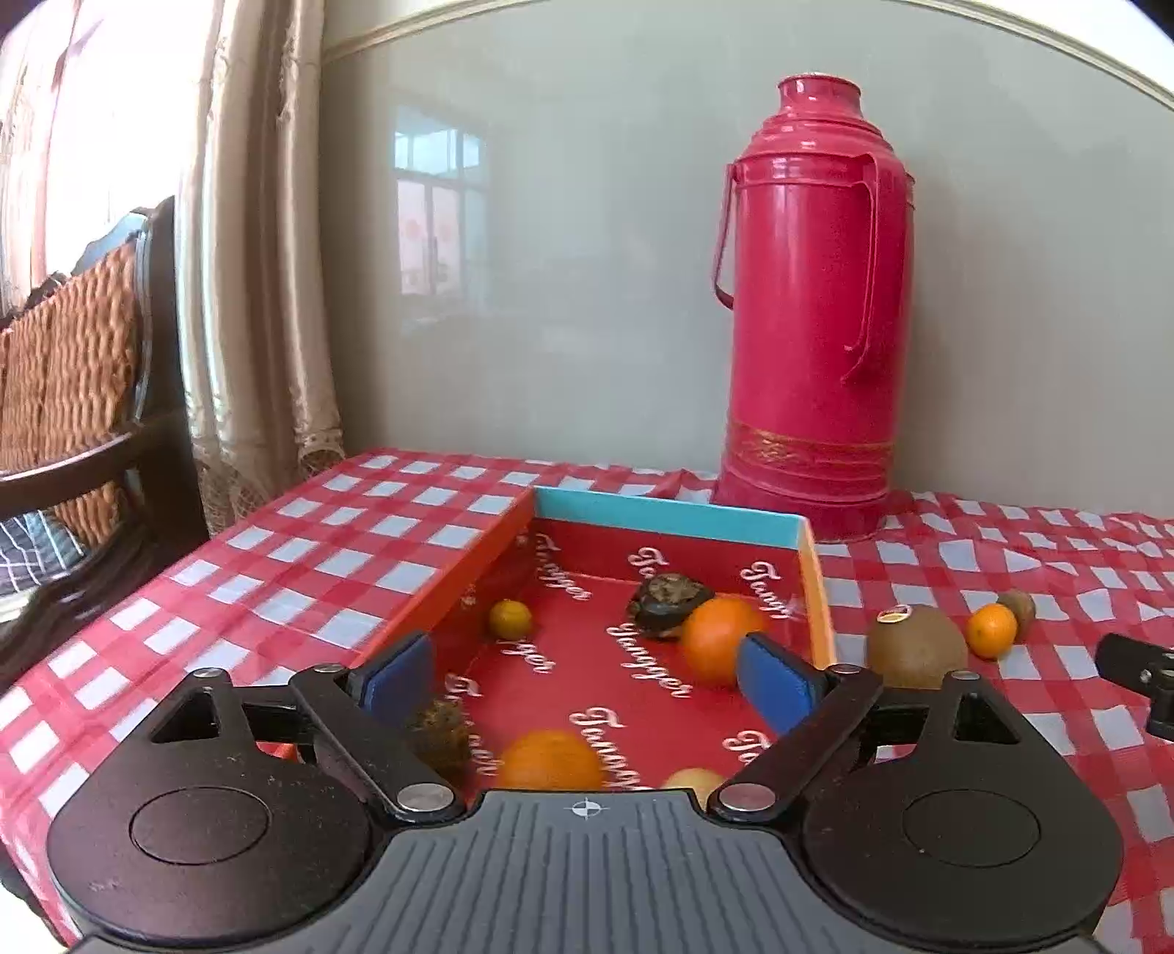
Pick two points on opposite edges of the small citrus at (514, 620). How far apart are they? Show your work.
Physical size ≈ 2.4 cm
Edges: (488, 620), (533, 620)
Size in the image = 533 - 488 = 45 px
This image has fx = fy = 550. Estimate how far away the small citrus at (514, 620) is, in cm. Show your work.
Distance = focal length * physical size / size in the image = 550 * 2.4 / 45 = 29.3 cm
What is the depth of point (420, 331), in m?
0.588
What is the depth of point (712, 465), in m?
0.548
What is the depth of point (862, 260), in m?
0.302
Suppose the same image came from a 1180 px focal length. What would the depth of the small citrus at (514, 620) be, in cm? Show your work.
Distance = focal length * physical size / size in the image = 1180 * 2.4 / 45 = 62.9 cm
